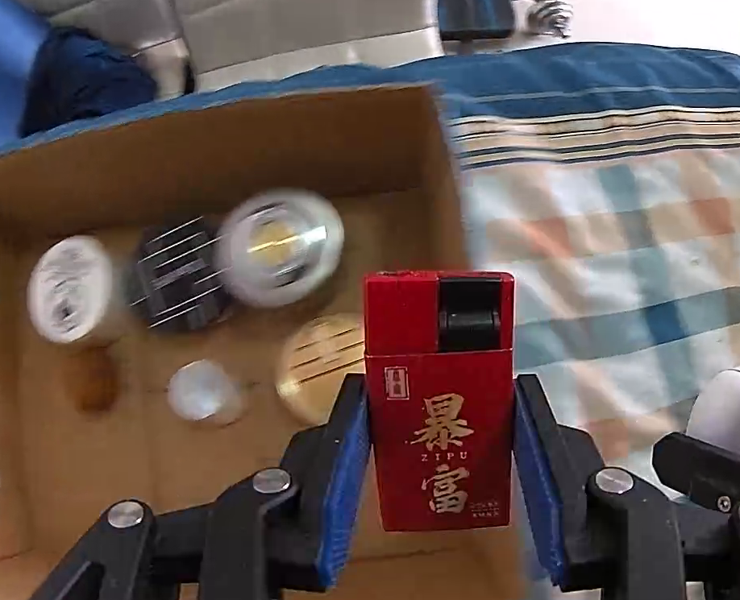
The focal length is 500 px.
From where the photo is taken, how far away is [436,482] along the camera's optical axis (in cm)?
11.8

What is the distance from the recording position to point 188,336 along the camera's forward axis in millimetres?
307

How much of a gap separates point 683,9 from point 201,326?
186.3 centimetres

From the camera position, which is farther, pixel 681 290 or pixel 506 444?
pixel 681 290

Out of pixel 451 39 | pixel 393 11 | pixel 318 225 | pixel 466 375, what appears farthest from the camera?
pixel 451 39

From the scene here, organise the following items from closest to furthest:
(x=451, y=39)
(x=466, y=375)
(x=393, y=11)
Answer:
1. (x=466, y=375)
2. (x=393, y=11)
3. (x=451, y=39)

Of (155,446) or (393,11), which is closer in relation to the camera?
(155,446)

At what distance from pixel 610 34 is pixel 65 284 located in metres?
1.565

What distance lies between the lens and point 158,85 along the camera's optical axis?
27.68 inches

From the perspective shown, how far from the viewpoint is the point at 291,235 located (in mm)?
265

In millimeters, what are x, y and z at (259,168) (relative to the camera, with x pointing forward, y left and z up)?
(277, 67, 76)

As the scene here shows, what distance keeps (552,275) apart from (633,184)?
109 mm

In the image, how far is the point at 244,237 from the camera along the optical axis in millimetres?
267

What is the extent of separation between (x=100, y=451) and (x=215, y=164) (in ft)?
0.699

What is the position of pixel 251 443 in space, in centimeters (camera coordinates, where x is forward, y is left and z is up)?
(29.4, 7.7, -9.1)

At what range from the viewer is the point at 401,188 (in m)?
0.308

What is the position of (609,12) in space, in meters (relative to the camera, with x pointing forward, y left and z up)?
(1.239, -0.757, 0.935)

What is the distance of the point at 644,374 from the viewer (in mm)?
310

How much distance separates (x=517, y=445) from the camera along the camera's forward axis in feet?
0.348

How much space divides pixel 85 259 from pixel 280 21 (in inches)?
23.64

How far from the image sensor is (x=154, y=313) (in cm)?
28.9

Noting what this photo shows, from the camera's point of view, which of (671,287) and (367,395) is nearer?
(367,395)

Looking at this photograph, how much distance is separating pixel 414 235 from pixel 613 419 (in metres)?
0.189
